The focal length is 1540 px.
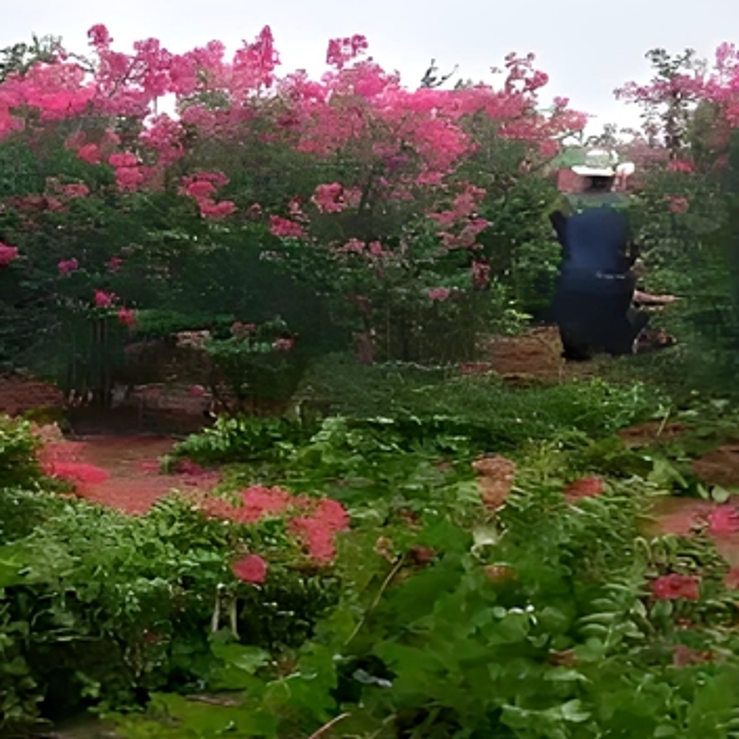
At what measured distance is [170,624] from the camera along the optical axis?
276 cm

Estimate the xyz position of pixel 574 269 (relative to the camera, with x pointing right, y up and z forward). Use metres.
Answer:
(0.99, 0.49, 7.69)

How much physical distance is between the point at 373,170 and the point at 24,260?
5.20ft

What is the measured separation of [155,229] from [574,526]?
4469 mm

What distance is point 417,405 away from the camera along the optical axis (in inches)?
246

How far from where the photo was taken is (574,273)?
25.2 feet

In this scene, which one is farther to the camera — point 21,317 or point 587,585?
point 21,317

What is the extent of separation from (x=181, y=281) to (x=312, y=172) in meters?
0.74

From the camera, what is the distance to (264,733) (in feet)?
6.47

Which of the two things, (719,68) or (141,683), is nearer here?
(141,683)

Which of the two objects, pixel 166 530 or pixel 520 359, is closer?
pixel 166 530

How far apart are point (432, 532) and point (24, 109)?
17.5 feet

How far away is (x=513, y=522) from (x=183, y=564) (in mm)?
625

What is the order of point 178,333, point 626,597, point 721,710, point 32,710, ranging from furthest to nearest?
point 178,333 > point 32,710 > point 626,597 > point 721,710

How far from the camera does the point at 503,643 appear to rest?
1963mm

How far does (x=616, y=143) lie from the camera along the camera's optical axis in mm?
7582

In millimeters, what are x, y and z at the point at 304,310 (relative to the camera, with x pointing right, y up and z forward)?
(-281, 250, 6640)

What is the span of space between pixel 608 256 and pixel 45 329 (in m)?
2.78

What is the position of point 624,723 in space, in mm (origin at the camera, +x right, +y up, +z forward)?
(288, -401, 1762)

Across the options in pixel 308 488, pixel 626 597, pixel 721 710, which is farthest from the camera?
pixel 308 488

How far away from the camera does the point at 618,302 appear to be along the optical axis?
7.68 m

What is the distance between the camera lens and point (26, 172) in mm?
6870

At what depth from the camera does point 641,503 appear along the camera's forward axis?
2.79 metres
